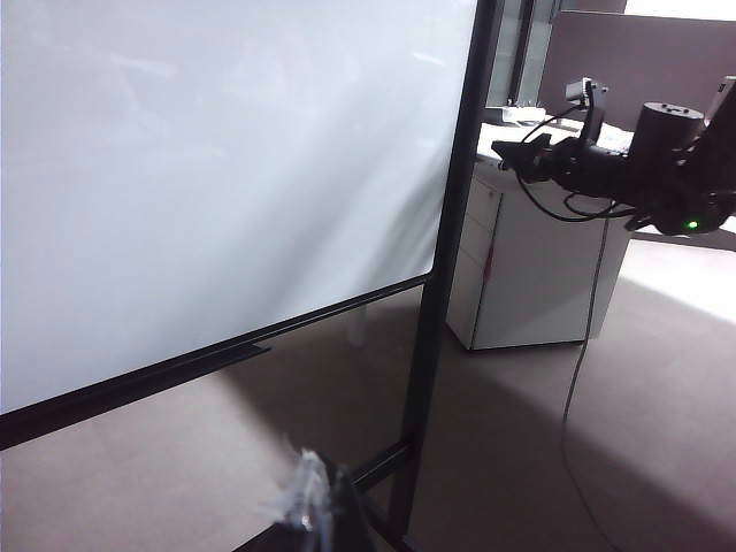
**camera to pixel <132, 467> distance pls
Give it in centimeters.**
128.3 cm or so.

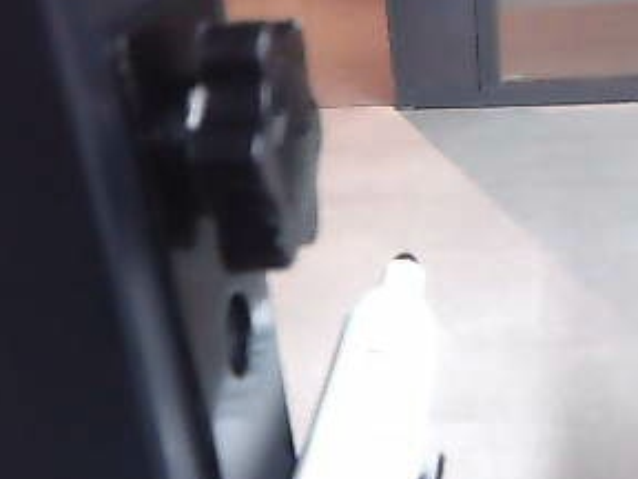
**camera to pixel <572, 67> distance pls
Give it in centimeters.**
267.7 cm or so.

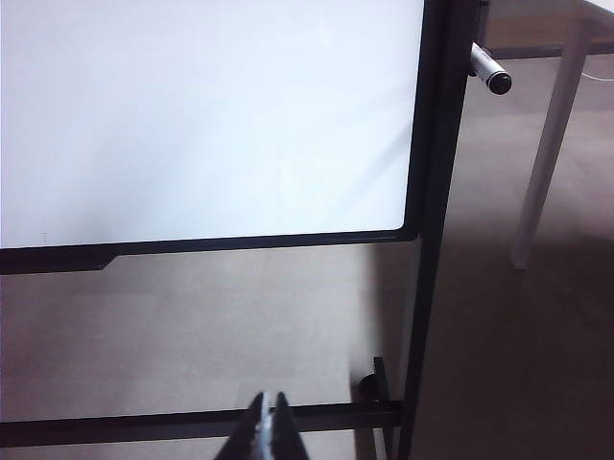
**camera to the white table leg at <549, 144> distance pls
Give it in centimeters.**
118.4 cm or so.

